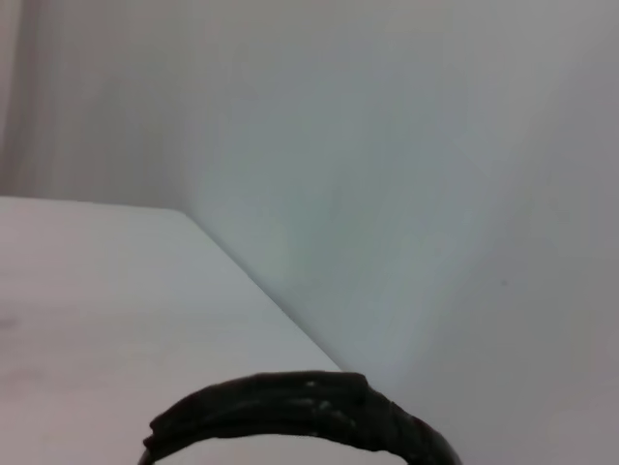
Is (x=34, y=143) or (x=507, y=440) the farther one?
(x=34, y=143)

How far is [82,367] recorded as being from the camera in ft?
1.41

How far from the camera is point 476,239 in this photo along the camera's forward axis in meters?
0.45

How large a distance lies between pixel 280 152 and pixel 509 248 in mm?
286

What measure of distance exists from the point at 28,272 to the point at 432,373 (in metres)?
0.36

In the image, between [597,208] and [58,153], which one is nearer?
[597,208]

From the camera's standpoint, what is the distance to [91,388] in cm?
41.4

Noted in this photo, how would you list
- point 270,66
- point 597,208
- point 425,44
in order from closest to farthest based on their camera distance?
point 597,208 → point 425,44 → point 270,66

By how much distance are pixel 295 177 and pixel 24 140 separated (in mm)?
928

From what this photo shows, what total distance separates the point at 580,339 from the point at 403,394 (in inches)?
6.46

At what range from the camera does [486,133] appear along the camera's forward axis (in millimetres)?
443

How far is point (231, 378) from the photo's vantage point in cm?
47.9

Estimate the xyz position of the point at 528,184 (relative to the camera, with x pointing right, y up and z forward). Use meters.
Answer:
(0.151, 0.035, 0.419)

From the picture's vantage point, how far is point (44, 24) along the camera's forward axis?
118.2 cm

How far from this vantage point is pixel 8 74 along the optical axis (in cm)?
125.7

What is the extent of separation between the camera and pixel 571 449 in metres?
0.40

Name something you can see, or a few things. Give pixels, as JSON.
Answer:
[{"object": "ribbed black handle", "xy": [290, 412]}]

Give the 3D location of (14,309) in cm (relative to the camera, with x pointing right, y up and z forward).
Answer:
(-23.8, -6.0, 46.6)
